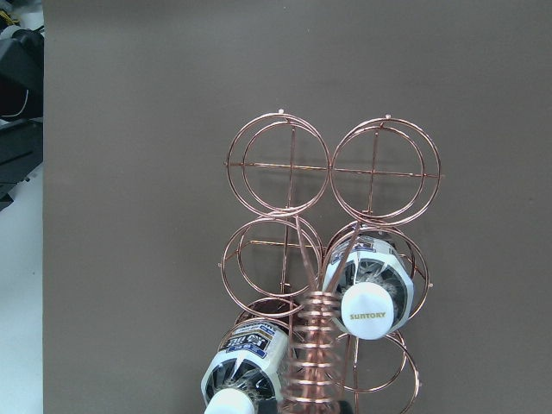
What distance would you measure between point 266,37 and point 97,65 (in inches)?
7.89

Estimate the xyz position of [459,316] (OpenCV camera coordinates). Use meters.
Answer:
(0.201, 0.119, 0.442)

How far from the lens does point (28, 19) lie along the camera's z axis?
1.874ft

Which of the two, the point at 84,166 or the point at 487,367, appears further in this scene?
the point at 84,166

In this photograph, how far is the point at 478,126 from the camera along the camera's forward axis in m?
0.432

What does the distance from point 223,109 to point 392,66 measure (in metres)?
0.193

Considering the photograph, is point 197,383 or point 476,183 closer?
point 476,183

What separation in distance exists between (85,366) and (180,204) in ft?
0.762

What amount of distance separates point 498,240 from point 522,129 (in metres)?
0.121

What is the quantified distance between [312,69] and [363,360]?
1.092ft

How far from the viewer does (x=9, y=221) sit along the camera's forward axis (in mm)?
589

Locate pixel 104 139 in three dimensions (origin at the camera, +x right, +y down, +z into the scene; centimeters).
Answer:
(-20.2, -8.3, 47.3)

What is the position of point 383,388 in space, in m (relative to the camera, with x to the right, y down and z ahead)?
(0.121, 0.203, 0.454)

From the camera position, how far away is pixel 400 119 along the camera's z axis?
0.436 meters

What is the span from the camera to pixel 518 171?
16.91 inches

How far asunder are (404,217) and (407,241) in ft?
0.094

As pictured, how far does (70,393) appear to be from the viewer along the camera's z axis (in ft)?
1.612

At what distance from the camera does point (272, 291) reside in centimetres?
46.1

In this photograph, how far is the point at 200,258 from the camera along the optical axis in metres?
0.468

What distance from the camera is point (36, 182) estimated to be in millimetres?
576
